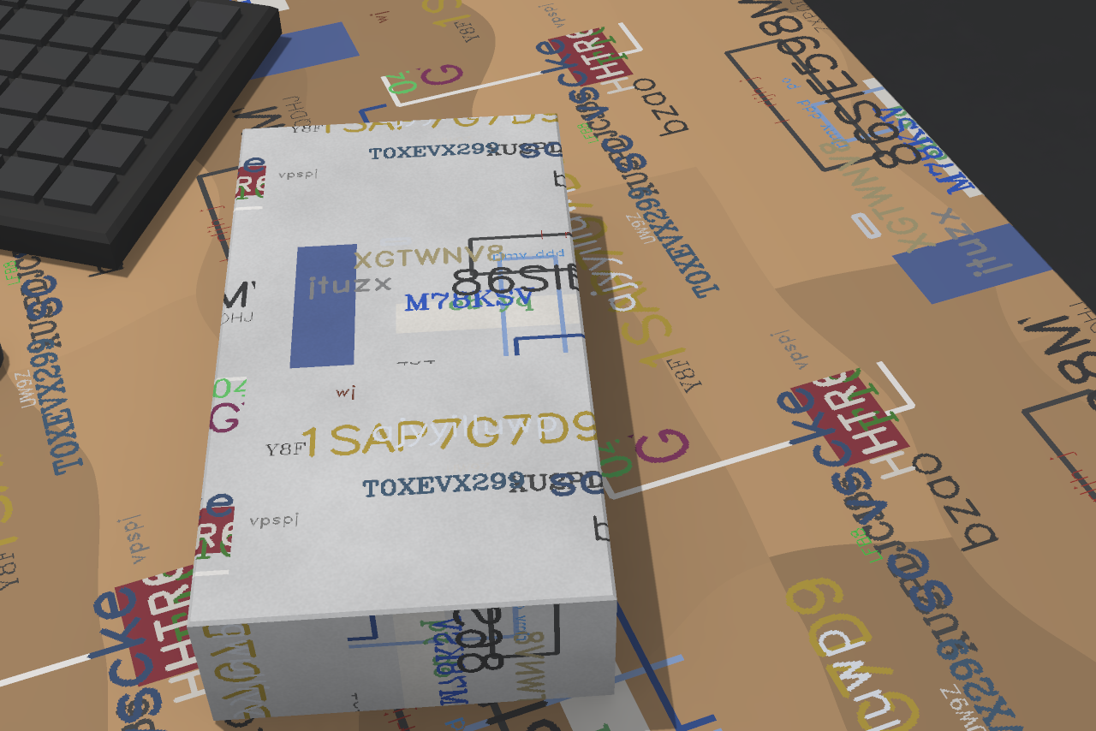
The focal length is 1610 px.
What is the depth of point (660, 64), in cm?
55.1
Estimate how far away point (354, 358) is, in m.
0.396
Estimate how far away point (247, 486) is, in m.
0.367
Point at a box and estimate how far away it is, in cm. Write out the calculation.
Pixel: (402, 430)
Edges: (209, 426), (591, 401)
Size in pixels = sqrt((591 - 209)^2 + (426 - 401)^2) = 383 px
Real size ≈ 9.1 cm
Distance = focal length * real size / size in pixels = 1610 * 9.1 / 383 = 38.3 cm
